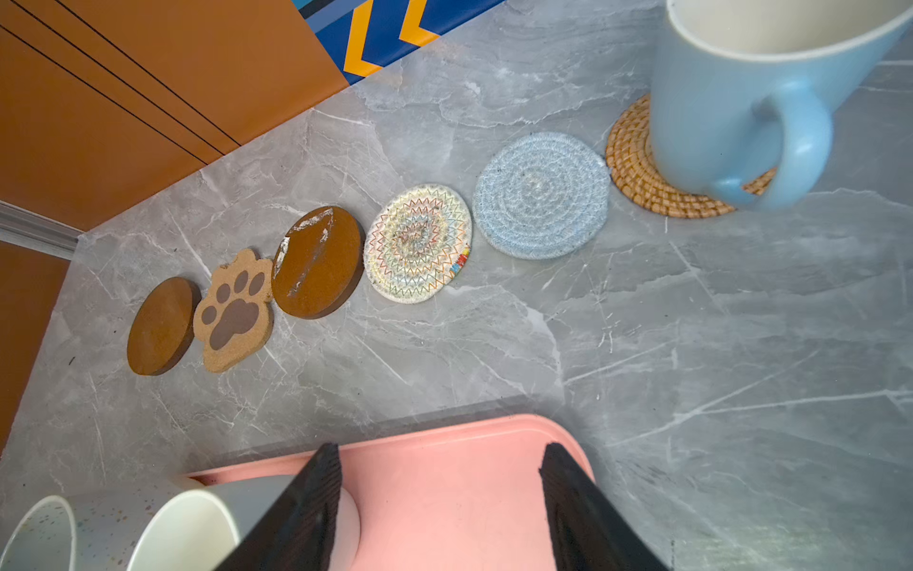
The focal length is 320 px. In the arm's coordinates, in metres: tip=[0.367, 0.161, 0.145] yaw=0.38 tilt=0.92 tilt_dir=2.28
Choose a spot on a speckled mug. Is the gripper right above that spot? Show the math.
Speckled mug: at (81, 532)
Spot straight below the gripper: (521, 435)
Error right in the picture: about -0.252 m
Error up in the picture: about -0.048 m
Picture right, in the arm's axes = (cos(yaw), sin(yaw)) = (cos(0.38), sin(0.38)) = (0.929, 0.371)
Picture up, in the arm's axes = (-sin(yaw), cos(yaw)) = (-0.371, 0.929)
Move = error right * picture right + error up * picture up = -0.252 * (0.929, 0.371) + (-0.048) * (-0.371, 0.929) = (-0.216, -0.138) m
New position = tip + move = (0.367, 0.161) + (-0.216, -0.138) = (0.151, 0.023) m
Distance to move = sqrt((-0.216)^2 + (-0.138)^2) = 0.256 m
Lined up (within 0.02 m)? 0.256 >= 0.02, so no
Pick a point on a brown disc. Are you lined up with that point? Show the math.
Brown disc: at (318, 268)
Spot straight below the gripper: (521, 435)
Error right in the picture: about -0.178 m
Error up in the picture: about 0.136 m
Picture right, in the arm's axes = (cos(yaw), sin(yaw)) = (cos(0.38), sin(0.38)) = (0.929, 0.371)
Picture up, in the arm's axes = (-sin(yaw), cos(yaw)) = (-0.371, 0.929)
Move = error right * picture right + error up * picture up = -0.178 * (0.929, 0.371) + 0.136 * (-0.371, 0.929) = (-0.216, 0.060) m
New position = tip + move = (0.367, 0.161) + (-0.216, 0.060) = (0.151, 0.221) m
Distance to move = sqrt((-0.216)^2 + 0.060^2) = 0.224 m
Lined up (within 0.02 m)? 0.224 >= 0.02, so no
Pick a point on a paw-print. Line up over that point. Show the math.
Paw-print: at (232, 318)
Spot straight below the gripper: (521, 435)
Error right in the picture: about -0.290 m
Error up in the picture: about 0.103 m
Picture right, in the arm's axes = (cos(yaw), sin(yaw)) = (cos(0.38), sin(0.38)) = (0.929, 0.371)
Picture up, in the arm's axes = (-sin(yaw), cos(yaw)) = (-0.371, 0.929)
Move = error right * picture right + error up * picture up = -0.290 * (0.929, 0.371) + 0.103 * (-0.371, 0.929) = (-0.308, -0.012) m
New position = tip + move = (0.367, 0.161) + (-0.308, -0.012) = (0.059, 0.149) m
Distance to move = sqrt((-0.308)^2 + (-0.012)^2) = 0.308 m
Lined up before moving (within 0.02 m)? 0.308 >= 0.02, so no
